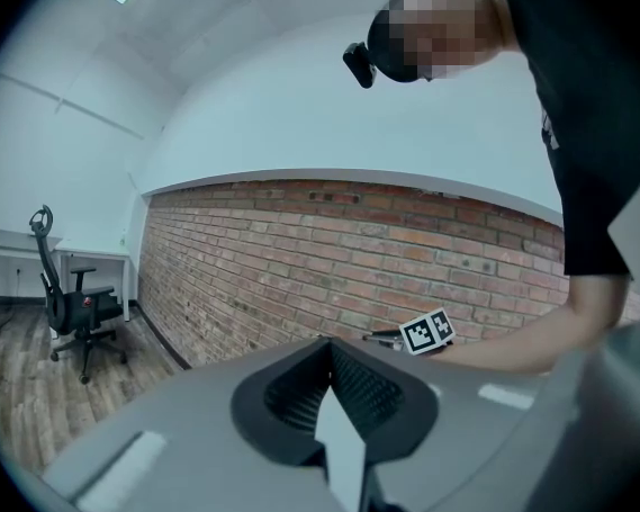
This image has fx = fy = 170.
Q1. How far do you reckon point column 296, row 186 is from point column 257, row 183 (cm)?
A1. 25.0 cm.

Q2. How far does point column 414, row 237 lie from the point of view of this shot (cm)?
A2. 55.2 cm.

Q3. Q: distance between point column 476, row 257 and point column 434, row 313 (cm)?
A3. 39.0 cm.

Q4. Which one is closer up, point column 235, row 302 or point column 450, row 249?
A4. Point column 450, row 249.

Q5. Point column 296, row 186 vs point column 434, row 313, which is nearer the lens?
A5. Point column 434, row 313.

